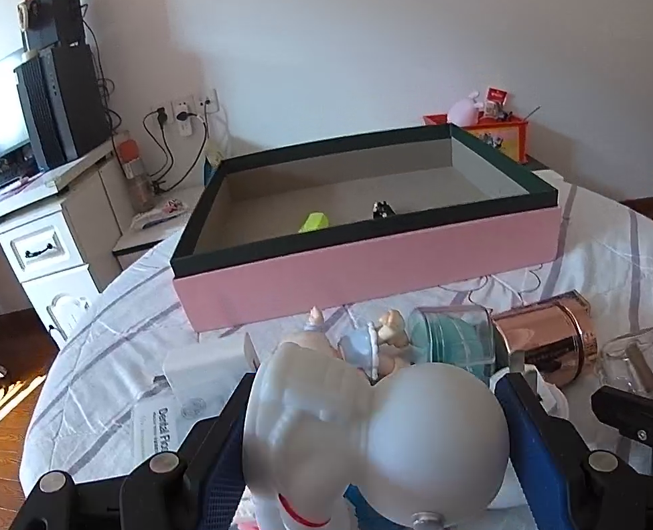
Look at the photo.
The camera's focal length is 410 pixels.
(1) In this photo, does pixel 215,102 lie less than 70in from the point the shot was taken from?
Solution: Yes
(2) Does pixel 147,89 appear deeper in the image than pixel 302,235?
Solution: Yes
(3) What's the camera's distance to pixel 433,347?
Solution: Depth: 7.2in.
